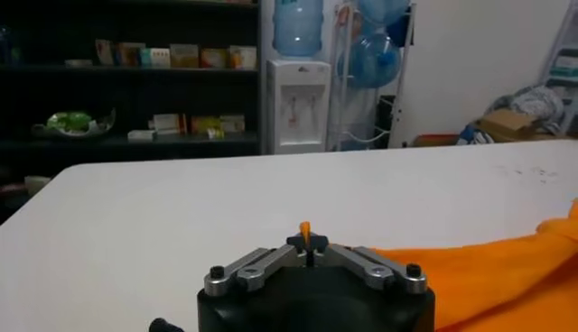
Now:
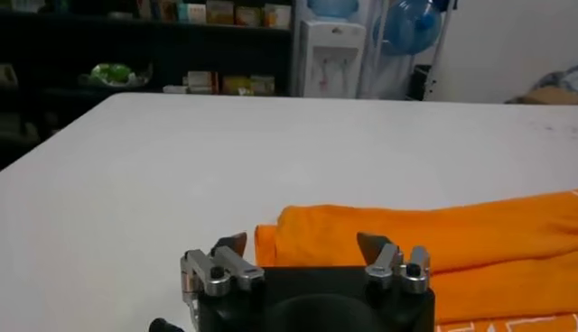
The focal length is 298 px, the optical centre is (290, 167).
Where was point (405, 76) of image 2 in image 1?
[371, 106]
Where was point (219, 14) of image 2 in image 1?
[184, 57]
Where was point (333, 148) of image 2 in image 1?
[312, 221]
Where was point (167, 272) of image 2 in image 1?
out of view
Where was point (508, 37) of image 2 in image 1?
[461, 66]
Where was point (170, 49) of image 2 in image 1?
[134, 93]
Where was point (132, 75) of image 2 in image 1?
[92, 123]
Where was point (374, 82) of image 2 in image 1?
[343, 113]
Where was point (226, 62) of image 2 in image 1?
[193, 104]
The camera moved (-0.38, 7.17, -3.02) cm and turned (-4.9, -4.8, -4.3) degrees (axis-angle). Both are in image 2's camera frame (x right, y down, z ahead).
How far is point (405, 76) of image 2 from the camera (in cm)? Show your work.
Same point in image 1: (371, 106)
Lens distortion: small
Without the rotation = (371, 106) rotated by (4.9, 4.8, 4.3) degrees = (406, 84)
Parallax in y = 84 − 76 = 8 px, too small to triangulate
Estimated depth ≈ 198.6 cm
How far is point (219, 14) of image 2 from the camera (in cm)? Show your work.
Same point in image 1: (184, 57)
Lens distortion: small
Without the rotation = (184, 57) rotated by (4.9, 4.8, 4.3) degrees = (218, 23)
Parallax in y = 23 − 14 = 9 px, too small to triangulate
Estimated depth ≈ 162.6 cm
